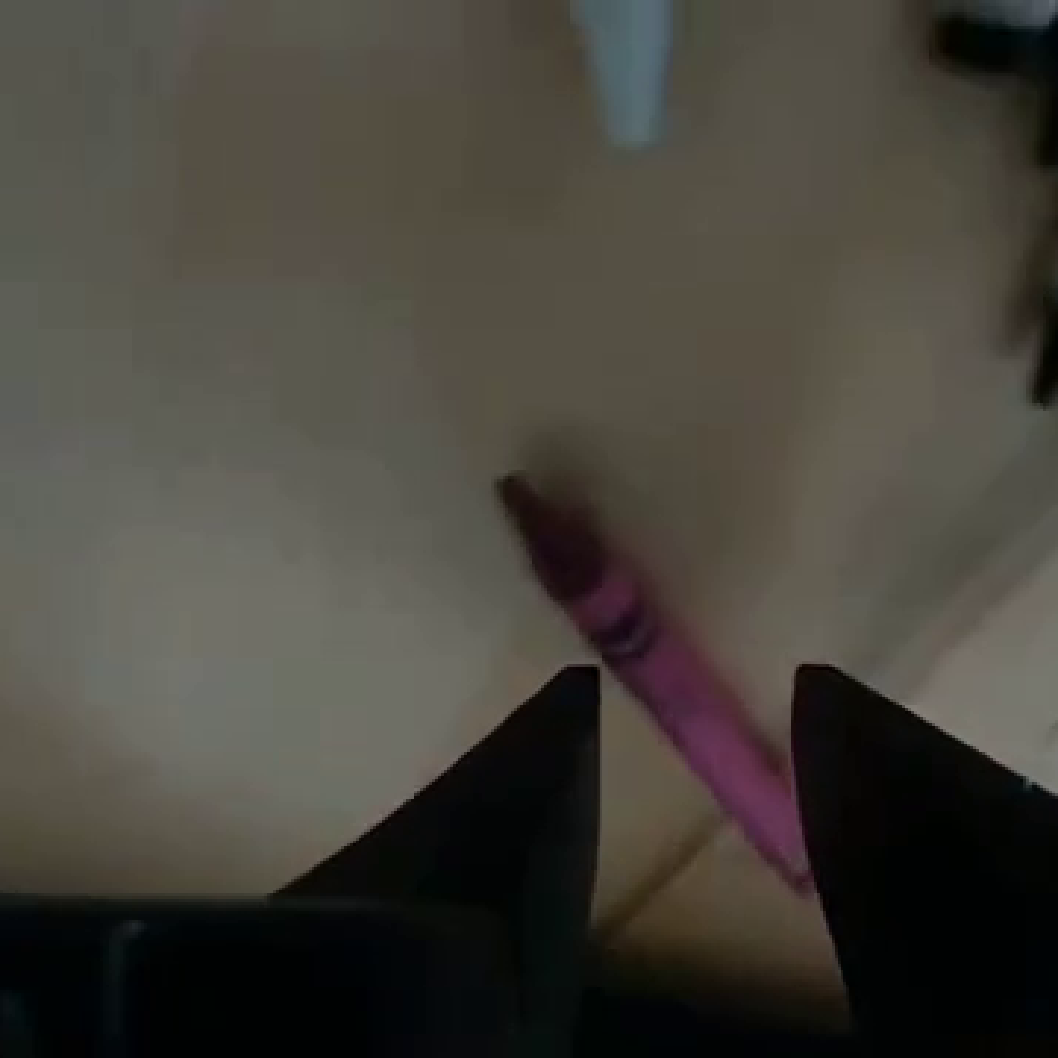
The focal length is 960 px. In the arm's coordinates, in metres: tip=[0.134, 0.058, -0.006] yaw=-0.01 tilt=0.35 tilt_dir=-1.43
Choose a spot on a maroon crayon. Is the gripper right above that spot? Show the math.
Maroon crayon: at (648, 662)
Where the gripper would land: (695, 642)
Error right in the image ≈ -0.006 m
Error up in the image ≈ -0.001 m
Image right, in the arm's axes = (cos(yaw), sin(yaw)) = (cos(-0.01), sin(-0.01)) = (1.000, -0.010)
Image up, in the arm's axes = (-sin(yaw), cos(yaw)) = (0.010, 1.000)
Move = error right × image right + error up × image up = -0.006 × (1.000, -0.010) + (-0.001) × (0.010, 1.000) = (-0.006, -0.001) m
Goal = tip + move = (0.134, 0.058) + (-0.006, -0.001) = (0.128, 0.057) m
Length of the move = √((-0.006)² + (-0.001)²) = 0.006 m
Lined up (within 0.02 m)? 0.006 < 0.02, so yes
